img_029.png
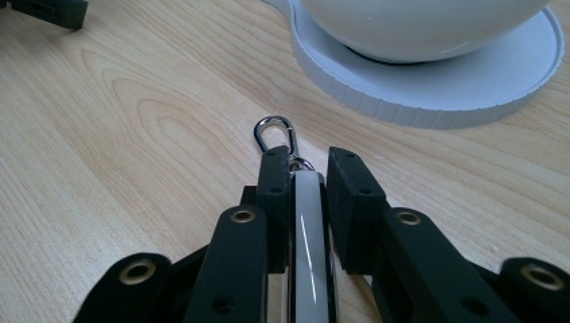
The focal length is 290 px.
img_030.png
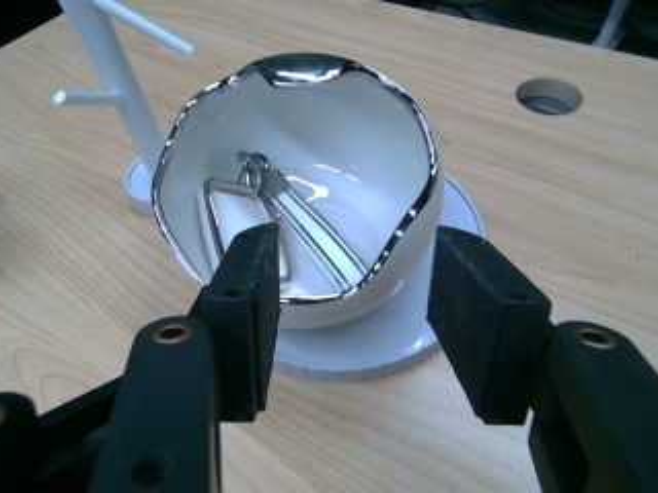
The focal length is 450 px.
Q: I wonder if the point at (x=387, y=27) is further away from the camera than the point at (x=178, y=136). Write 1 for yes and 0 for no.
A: 1
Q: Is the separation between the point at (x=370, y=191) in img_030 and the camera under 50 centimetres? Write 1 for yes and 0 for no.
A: 1
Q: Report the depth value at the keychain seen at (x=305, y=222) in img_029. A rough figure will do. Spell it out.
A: nine centimetres
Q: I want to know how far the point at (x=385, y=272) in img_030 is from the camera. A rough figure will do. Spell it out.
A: eighteen centimetres
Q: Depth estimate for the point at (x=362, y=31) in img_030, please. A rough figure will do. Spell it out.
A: forty-four centimetres
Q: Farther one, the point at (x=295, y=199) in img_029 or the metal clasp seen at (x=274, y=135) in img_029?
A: the metal clasp seen at (x=274, y=135) in img_029
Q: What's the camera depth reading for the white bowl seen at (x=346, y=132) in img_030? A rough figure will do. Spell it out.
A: twenty-four centimetres
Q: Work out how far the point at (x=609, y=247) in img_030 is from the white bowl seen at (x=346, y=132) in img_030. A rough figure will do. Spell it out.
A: seventeen centimetres
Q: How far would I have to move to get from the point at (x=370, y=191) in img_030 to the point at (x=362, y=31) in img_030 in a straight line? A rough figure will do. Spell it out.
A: twenty-six centimetres
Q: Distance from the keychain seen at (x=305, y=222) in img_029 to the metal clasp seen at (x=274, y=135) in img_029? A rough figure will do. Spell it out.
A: eight centimetres
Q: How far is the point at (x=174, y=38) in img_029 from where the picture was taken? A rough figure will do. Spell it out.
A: twenty-one centimetres
